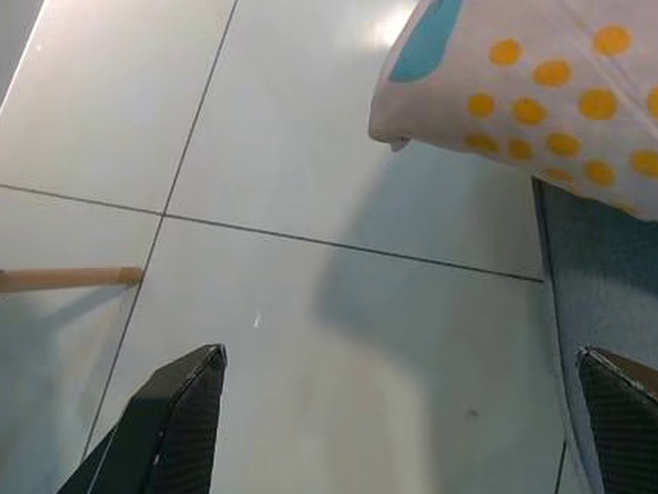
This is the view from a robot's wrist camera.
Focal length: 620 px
- point (528, 11) z distance from camera: 11.6 inches
- point (575, 166) z distance from camera: 11.8 inches
- point (259, 234) z distance from camera: 32.8 inches
- point (251, 440) z distance from camera: 29.7 inches
